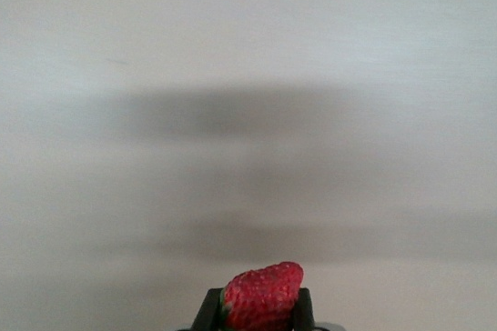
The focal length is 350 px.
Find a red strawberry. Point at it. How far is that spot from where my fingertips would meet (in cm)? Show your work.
Where the fingertips would meet: at (258, 306), depth ≈ 16.4 cm
Red strawberry: at (258, 300), depth ≈ 13.4 cm
Ahead = object depth - fingertip depth = 13.4 - 16.4 = -3.0 cm
Right of the fingertips ≈ 0.2 cm
Down from the fingertips ≈ -1.3 cm
Total distance = sqrt(ahead^2 + right^2 + down^2) = sqrt((-3.0)^2 + 0.2^2 + (-1.3)^2) = 3.3 cm
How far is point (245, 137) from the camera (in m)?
0.23
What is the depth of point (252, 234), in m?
0.25
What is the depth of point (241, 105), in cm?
22.7
